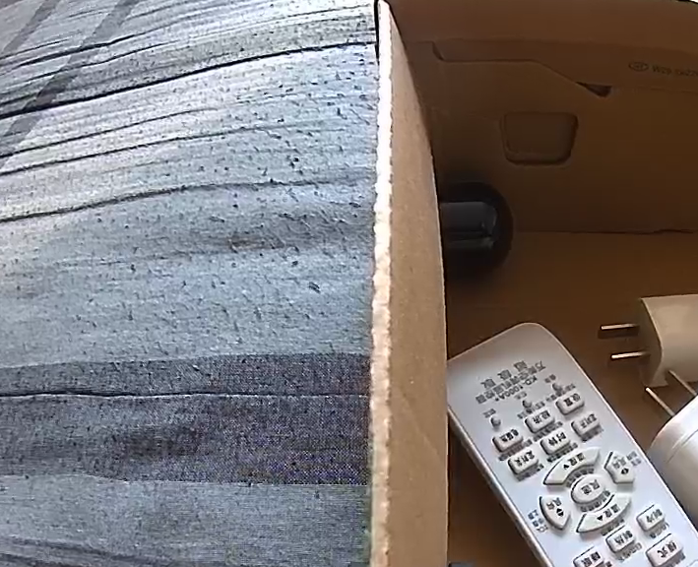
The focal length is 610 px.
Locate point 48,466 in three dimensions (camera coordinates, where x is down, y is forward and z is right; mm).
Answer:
(65, 212, -120)

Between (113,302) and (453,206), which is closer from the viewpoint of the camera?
(453,206)

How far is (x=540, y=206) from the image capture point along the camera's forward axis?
252 mm

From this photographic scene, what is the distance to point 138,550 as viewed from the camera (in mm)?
185

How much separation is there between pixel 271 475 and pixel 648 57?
20.4 cm

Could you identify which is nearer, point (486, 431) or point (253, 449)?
point (486, 431)

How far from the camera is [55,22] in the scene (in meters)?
0.54

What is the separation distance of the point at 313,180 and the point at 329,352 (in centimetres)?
10.5

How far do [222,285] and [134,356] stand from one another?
4.9 centimetres

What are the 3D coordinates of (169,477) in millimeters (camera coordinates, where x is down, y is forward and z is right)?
(67, 203, -65)

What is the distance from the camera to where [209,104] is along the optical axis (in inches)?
14.52

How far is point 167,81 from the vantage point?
0.41 m

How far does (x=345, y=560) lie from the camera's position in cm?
17.5

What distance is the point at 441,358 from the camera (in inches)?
5.60

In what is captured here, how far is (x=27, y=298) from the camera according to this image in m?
0.28

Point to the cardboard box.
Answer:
(410, 338)

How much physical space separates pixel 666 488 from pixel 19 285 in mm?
305

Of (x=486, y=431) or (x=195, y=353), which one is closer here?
(x=486, y=431)
